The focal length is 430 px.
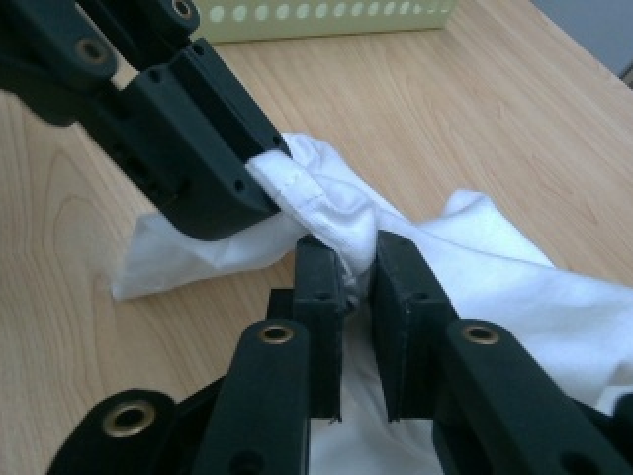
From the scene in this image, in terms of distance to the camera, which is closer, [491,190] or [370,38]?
[491,190]

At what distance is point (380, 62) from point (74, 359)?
273 millimetres

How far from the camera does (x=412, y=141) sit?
0.900 ft

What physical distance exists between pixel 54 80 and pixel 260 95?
0.633 ft

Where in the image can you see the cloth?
[529, 287]

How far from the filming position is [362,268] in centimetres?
9.4

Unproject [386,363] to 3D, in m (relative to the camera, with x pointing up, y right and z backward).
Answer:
(-0.023, 0.013, -0.080)

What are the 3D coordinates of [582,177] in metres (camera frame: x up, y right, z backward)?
(0.042, 0.186, -0.300)

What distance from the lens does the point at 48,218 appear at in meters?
0.183

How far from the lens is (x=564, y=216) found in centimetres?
27.1

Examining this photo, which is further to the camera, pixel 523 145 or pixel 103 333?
pixel 523 145

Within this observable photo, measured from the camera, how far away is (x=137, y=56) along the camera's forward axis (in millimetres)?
104

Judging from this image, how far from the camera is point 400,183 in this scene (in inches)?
9.84

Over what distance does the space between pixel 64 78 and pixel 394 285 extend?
0.070 metres

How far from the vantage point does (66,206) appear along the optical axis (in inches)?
7.42

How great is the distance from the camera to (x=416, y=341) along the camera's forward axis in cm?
7.3

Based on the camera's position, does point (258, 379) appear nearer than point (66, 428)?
Yes

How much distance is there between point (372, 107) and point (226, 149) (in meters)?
0.217
